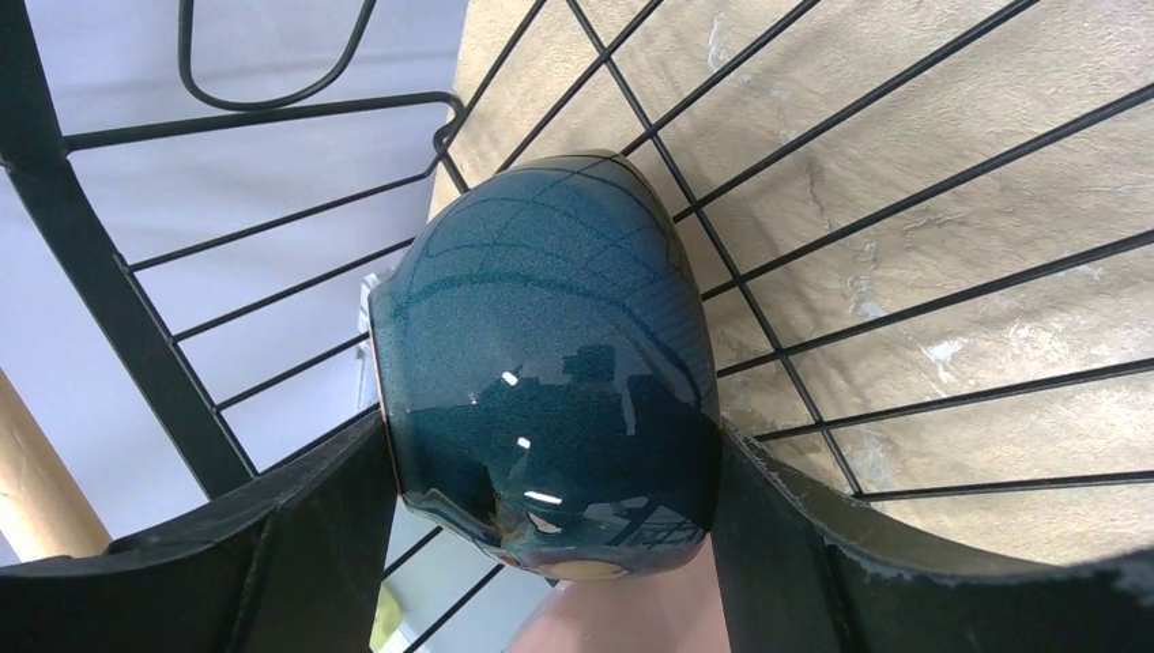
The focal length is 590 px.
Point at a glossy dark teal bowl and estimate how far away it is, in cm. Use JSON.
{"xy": [545, 354], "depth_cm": 11.5}
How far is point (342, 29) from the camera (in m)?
0.229
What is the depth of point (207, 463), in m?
0.185
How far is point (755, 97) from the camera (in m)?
0.174
